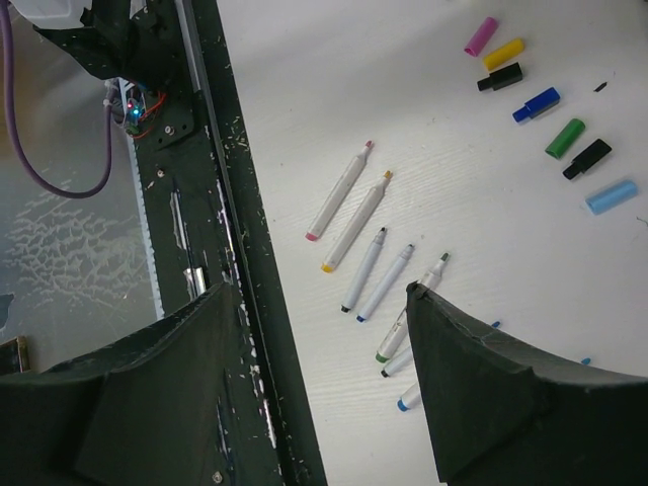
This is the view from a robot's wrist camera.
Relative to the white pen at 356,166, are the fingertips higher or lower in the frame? Lower
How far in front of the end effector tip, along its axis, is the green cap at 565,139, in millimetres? 172 millimetres
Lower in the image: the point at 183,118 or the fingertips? The fingertips
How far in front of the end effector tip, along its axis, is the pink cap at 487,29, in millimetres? 271 millimetres
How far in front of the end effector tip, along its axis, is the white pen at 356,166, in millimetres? 211 millimetres
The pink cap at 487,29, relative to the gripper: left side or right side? Right
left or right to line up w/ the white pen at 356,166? Right
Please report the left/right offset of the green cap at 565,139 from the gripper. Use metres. 0.190 metres to the right
